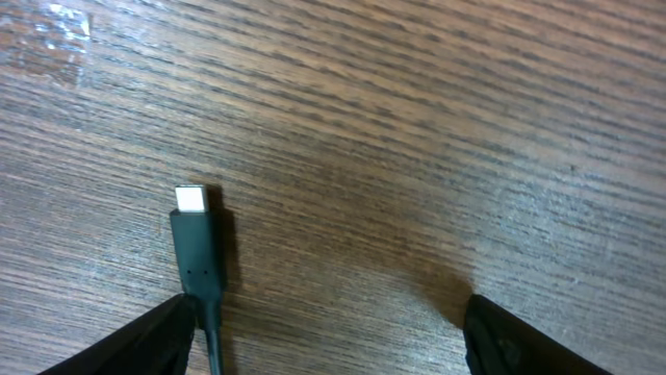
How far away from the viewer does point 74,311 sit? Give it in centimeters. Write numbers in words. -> ten centimetres
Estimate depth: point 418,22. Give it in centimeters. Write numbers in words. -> eight centimetres
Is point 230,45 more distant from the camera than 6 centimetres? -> yes
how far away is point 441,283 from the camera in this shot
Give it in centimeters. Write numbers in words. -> ten centimetres
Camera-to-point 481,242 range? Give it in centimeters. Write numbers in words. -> nine centimetres
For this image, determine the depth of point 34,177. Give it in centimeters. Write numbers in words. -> nine centimetres
